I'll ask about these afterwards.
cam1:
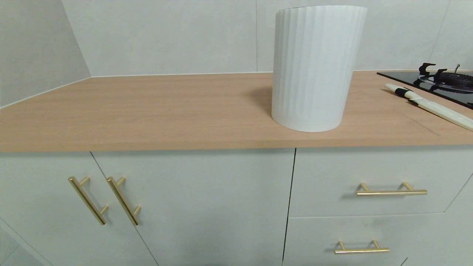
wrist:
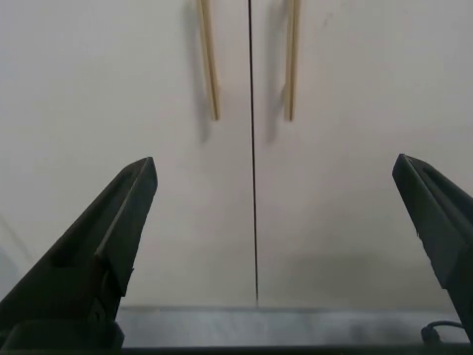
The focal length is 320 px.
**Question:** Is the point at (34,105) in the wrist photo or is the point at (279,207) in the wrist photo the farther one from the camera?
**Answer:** the point at (279,207) in the wrist photo

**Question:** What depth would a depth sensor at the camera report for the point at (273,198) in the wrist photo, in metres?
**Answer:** roughly 0.431 metres

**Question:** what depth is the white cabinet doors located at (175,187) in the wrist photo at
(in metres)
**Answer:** roughly 0.421 metres

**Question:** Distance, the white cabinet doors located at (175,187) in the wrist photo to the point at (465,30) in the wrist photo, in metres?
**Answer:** roughly 0.354 metres

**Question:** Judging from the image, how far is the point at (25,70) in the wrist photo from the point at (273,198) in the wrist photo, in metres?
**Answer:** roughly 0.309 metres

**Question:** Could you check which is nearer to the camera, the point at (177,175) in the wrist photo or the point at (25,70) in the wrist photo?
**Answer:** the point at (25,70) in the wrist photo

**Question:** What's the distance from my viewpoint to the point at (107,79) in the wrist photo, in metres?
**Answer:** roughly 0.325 metres

